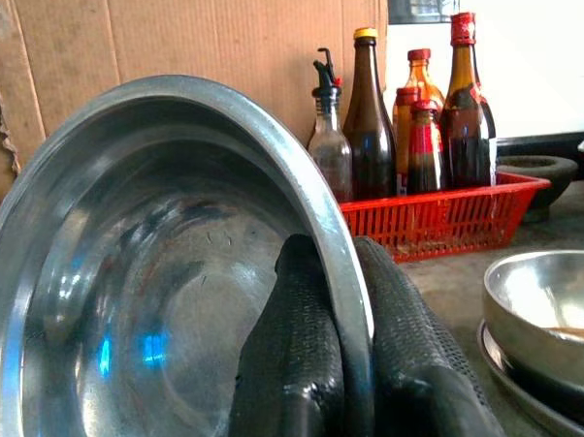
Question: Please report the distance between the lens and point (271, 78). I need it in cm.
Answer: approximately 57.1 cm

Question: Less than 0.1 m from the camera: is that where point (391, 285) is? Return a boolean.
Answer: true

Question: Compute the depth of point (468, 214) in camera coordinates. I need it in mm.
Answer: approximately 441 mm

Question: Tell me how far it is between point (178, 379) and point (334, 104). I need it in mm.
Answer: approximately 353 mm

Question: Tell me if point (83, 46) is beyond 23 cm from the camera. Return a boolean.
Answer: true

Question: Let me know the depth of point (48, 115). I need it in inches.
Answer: approximately 21.1 in

